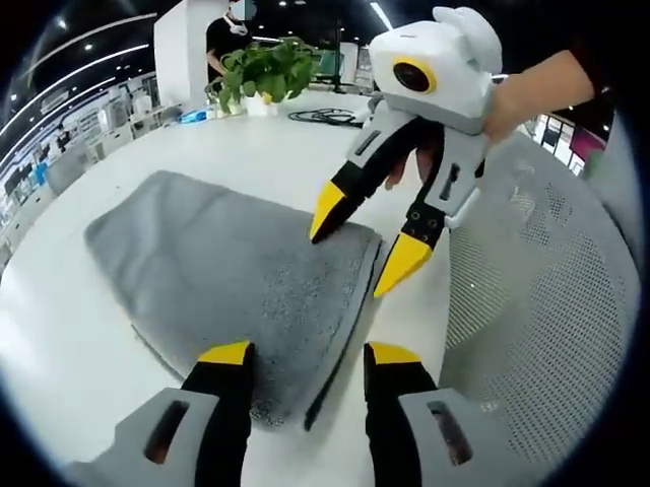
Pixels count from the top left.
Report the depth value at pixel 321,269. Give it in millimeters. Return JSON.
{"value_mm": 167}

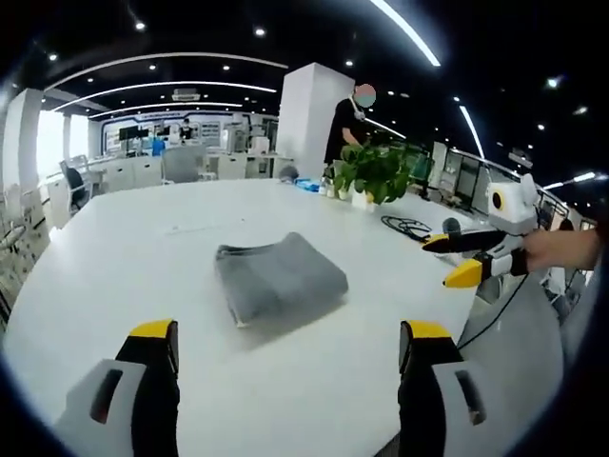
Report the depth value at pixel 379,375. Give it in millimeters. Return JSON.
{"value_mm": 191}

